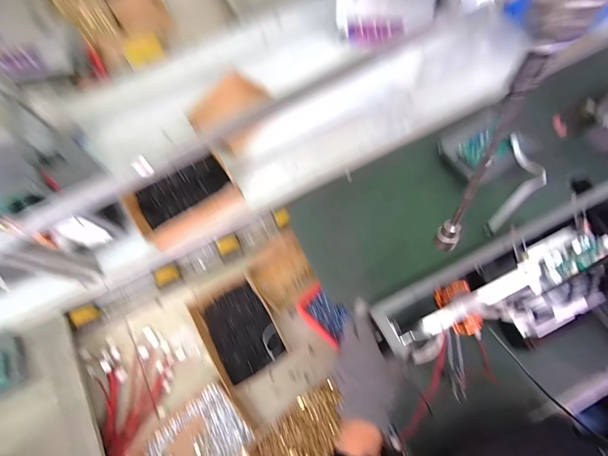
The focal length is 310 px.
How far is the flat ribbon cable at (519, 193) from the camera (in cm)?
66.4
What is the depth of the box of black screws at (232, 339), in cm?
68.0
